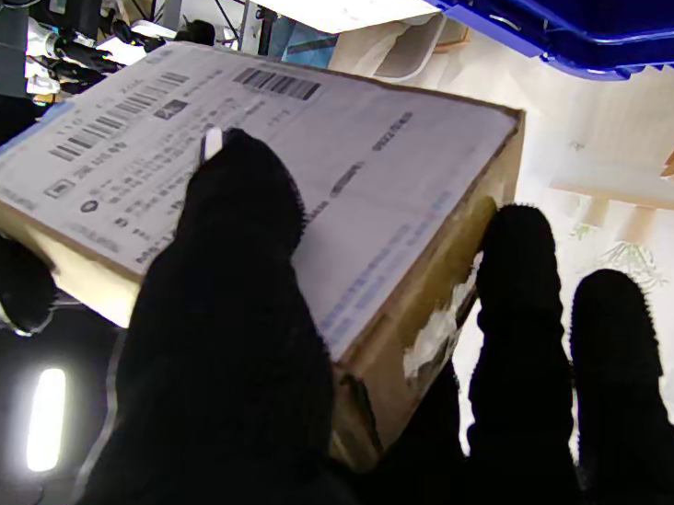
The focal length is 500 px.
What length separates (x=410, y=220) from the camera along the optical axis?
0.337ft

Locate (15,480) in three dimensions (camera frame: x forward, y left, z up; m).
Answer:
(3.323, 1.941, -1.398)

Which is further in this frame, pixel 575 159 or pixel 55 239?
pixel 575 159

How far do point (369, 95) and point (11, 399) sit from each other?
13.694 feet

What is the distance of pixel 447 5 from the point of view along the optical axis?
25.3cm

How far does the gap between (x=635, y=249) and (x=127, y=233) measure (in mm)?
602

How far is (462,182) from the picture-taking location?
0.352 ft

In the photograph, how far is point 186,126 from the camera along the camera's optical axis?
14.4 centimetres

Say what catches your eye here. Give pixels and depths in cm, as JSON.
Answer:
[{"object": "white shipping label", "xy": [347, 164], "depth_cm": 11.8}]

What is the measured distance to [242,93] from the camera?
0.150 m

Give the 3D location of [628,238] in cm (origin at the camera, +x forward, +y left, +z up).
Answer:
(57.3, -35.7, 1.7)

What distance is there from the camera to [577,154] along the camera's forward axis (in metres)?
0.651

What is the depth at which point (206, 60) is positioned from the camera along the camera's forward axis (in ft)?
0.553

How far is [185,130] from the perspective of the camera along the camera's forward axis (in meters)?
0.144

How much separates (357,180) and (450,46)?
28.87 inches

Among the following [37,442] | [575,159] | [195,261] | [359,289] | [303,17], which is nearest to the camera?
[195,261]

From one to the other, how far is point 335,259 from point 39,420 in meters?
3.825

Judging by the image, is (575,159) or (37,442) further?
(37,442)
